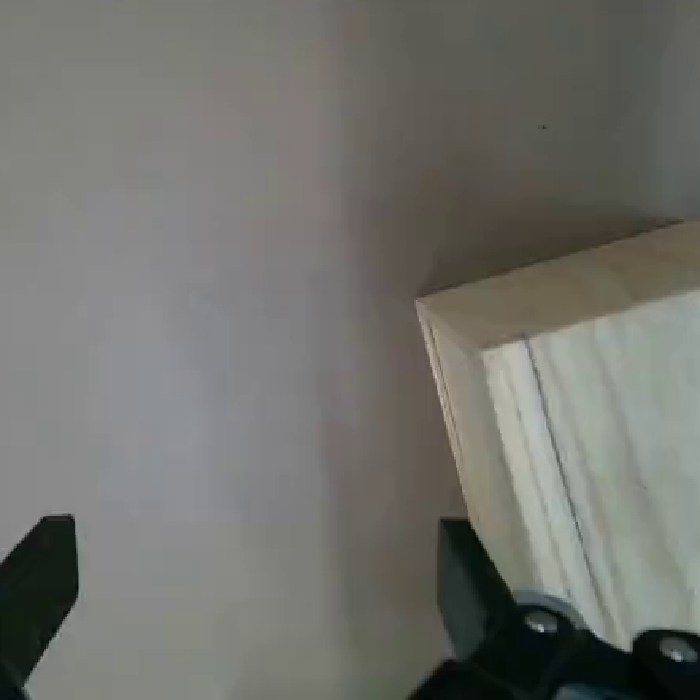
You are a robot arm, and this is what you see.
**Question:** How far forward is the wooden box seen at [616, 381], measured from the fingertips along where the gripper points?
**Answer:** It's 22.3cm.

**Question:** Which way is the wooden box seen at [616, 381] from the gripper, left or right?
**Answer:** Pretty sure it's right.

